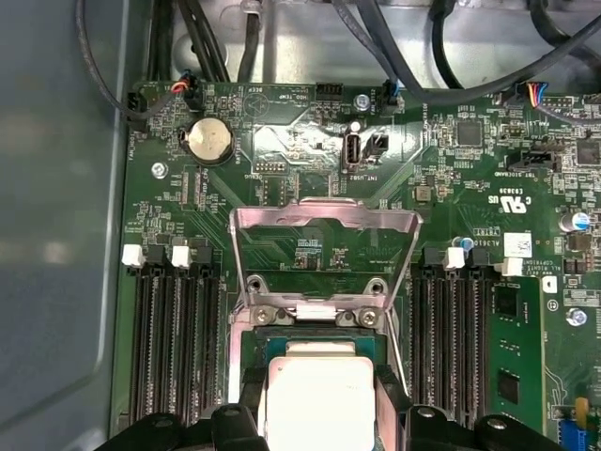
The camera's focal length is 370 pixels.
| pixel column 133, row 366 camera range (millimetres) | 163 |
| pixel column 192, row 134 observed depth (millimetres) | 170 |
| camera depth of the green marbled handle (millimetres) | not in frame |
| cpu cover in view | yes |
